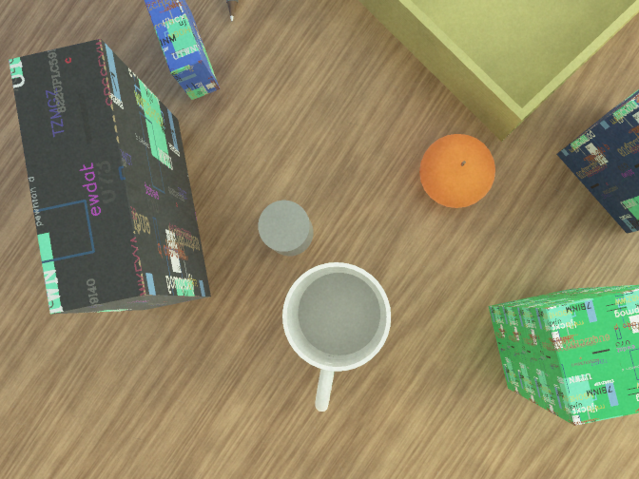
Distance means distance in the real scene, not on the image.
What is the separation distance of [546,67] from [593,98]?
0.049m

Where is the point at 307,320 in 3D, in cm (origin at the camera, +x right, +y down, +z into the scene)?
(-1.0, 7.1, 62.5)

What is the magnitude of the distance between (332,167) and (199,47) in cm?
15.3

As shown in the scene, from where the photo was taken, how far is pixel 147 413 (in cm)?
62.8

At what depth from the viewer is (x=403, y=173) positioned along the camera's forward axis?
2.088 ft

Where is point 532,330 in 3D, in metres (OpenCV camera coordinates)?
(0.141, 0.060, 0.484)

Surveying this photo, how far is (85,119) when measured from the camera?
0.442 metres

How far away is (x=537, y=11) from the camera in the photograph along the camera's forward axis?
640 mm

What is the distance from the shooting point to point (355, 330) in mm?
623

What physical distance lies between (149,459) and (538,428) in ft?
1.097

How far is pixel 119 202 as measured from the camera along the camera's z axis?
43.6 cm

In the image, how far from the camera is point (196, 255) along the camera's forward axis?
1.989 feet

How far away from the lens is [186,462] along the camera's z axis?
0.623 metres

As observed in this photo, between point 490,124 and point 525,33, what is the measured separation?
9.0 cm

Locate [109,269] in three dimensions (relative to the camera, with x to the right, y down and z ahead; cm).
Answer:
(-12.7, 1.8, 43.3)

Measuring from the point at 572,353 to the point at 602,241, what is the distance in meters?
0.218

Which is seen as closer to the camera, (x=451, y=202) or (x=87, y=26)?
(x=451, y=202)

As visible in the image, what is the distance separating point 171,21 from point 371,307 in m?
0.290

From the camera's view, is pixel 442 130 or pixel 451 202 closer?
pixel 451 202

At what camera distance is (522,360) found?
536mm
